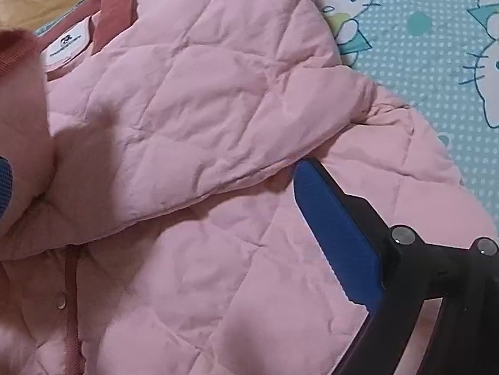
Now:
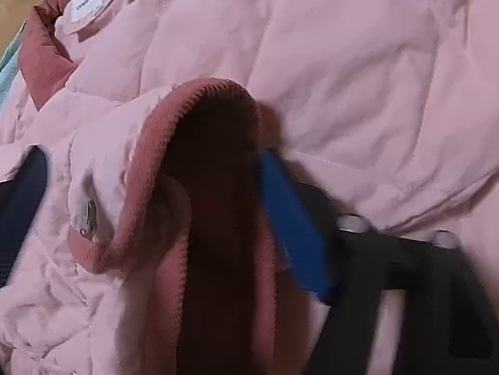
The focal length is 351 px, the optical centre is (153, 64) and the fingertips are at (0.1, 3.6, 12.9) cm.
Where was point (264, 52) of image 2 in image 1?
[162, 87]
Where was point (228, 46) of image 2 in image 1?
[143, 83]
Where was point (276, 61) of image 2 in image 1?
[168, 91]
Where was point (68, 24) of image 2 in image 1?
[40, 66]
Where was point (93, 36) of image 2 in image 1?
[59, 78]
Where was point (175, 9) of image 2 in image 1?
[119, 61]
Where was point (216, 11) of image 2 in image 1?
[142, 63]
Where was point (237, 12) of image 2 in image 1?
[153, 65]
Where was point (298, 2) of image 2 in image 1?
[187, 62]
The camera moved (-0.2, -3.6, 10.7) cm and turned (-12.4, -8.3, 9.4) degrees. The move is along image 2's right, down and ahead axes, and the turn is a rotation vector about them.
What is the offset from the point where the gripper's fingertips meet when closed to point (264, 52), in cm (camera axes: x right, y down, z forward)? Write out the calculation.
In image 1: (162, 87)
Lens distortion: small
Corrected for the turn = (162, 87) rotated by (12.4, 8.3, -9.4) degrees = (211, 4)
Parallax in x = 211 - 264 = -53 px
Pixels from centre = 211 - 153 = 58 px
Depth = (focal length · move right - pixels from centre · move ahead) / parallax = (351 · (-0.2) - 58 · 10.7) / (-53) = (-70.2 - 620.6) / (-53) = -690.8 / (-53) = 13.0 cm
Right of the camera ≈ 4.3 cm
Down from the camera ≈ -0.4 cm
Offset = (right, down, depth) - fingertips = (4.3, -0.4, 13.0) - (0.1, 3.6, 12.9) = (4.2, -4.0, 0.1) cm
Would the fingertips close on that exact spot? no
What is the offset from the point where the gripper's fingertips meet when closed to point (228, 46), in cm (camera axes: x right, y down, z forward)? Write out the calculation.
In image 1: (143, 83)
Lens distortion: small
Corrected for the turn = (143, 83) rotated by (12.4, 8.3, -9.4) degrees = (191, 4)
Parallax in y = 4 - 46 = -42 px
Pixels from centre = 4 - 64 = -60 px
Depth = (focal length · move down - pixels from centre · move ahead) / parallax = (351 · (-3.6) - (-60) · 10.7) / (-42) = (-1263.6 - (-642)) / (-42) = -621.6 / (-42) = 14.8 cm
Right of the camera = (x - centre x) · depth / focal length = (228 - 153) · 14.8 / 351 = 3.2 cm
Down from the camera = (y - centre y) · depth / focal length = (46 - 64) · 14.8 / 351 = -0.8 cm
Offset = (right, down, depth) - fingertips = (3.2, -0.8, 14.8) - (0.1, 3.6, 12.9) = (3.1, -4.4, 1.9) cm
Would the fingertips close on that exact spot? no
